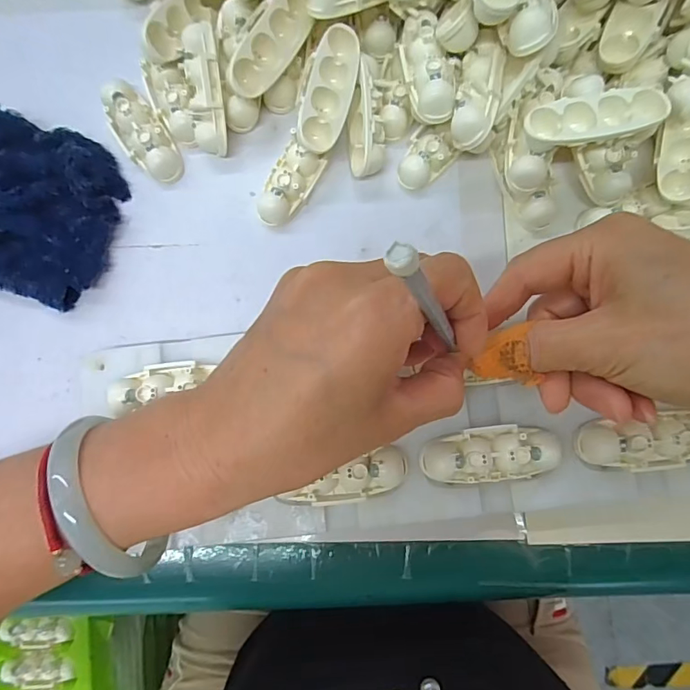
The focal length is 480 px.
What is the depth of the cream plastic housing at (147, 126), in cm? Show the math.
Edges: (107, 84), (174, 183)
True span ~ 6.6 cm
Apparent span = sqrt((174 - 107)**2 + (183 - 84)**2) = 120 px
Depth = focal length * true span / apparent span = 480 * 6.6 / 120 = 26.4 cm
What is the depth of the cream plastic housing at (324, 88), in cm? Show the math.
Edges: (348, 25), (311, 152)
True span ~ 6.9 cm
Apparent span = sqrt((348 - 311)**2 + (152 - 25)**2) = 132 px
Depth = focal length * true span / apparent span = 480 * 6.9 / 132 = 25.1 cm
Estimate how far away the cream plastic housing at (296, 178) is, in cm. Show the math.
Edges: (308, 151), (268, 226)
True span ~ 4.6 cm
Apparent span = sqrt((308 - 268)**2 + (226 - 151)**2) = 85 px
Depth = focal length * true span / apparent span = 480 * 4.6 / 85 = 26.0 cm
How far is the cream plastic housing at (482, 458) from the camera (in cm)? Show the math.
Edges: (419, 461), (561, 447)
True span ~ 6.6 cm
Apparent span = sqrt((561 - 419)**2 + (461 - 447)**2) = 143 px
Depth = focal length * true span / apparent span = 480 * 6.6 / 143 = 22.2 cm
